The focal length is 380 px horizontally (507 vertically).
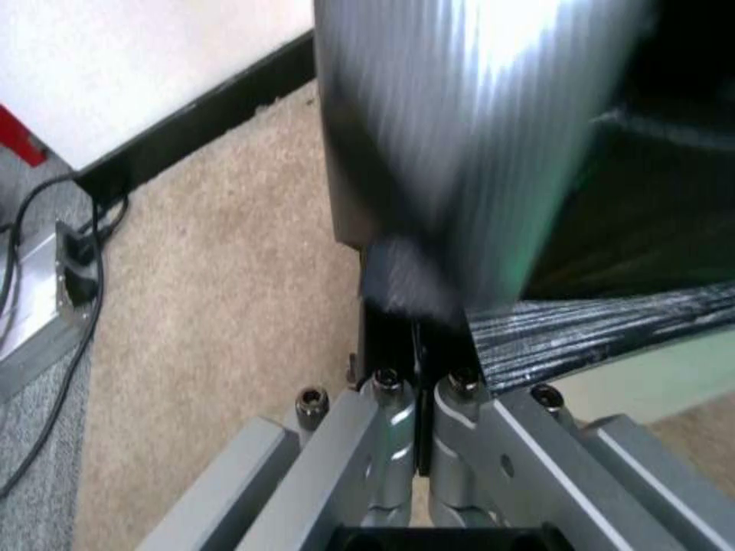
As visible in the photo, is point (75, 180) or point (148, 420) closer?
point (148, 420)

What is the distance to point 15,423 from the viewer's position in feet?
1.510

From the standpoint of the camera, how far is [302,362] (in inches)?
15.44

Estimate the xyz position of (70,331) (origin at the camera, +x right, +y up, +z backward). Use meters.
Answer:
(-0.387, -0.055, -0.479)

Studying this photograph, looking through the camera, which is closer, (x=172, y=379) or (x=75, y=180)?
(x=172, y=379)

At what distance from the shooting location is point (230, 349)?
0.422m

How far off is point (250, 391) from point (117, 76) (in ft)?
1.196

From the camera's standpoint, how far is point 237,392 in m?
0.400

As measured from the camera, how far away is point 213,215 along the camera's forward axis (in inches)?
19.84

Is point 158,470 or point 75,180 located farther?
point 75,180

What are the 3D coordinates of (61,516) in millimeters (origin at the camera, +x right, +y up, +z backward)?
(-333, -196, -400)

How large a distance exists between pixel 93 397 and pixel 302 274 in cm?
28.1

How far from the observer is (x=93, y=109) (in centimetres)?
50.5

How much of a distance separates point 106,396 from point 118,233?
7.53 inches

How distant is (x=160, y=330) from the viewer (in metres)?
0.457

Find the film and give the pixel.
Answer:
(597, 337)

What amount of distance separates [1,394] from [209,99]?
388mm

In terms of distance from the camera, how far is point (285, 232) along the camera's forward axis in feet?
1.510
